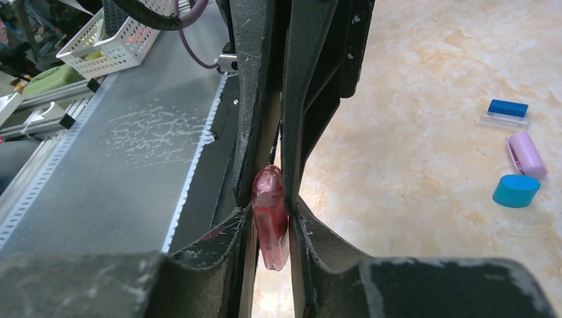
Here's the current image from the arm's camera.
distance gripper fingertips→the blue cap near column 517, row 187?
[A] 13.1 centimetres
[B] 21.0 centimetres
B
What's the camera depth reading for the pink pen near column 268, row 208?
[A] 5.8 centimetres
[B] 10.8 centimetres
B
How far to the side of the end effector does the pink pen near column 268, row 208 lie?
left by 0.1 centimetres
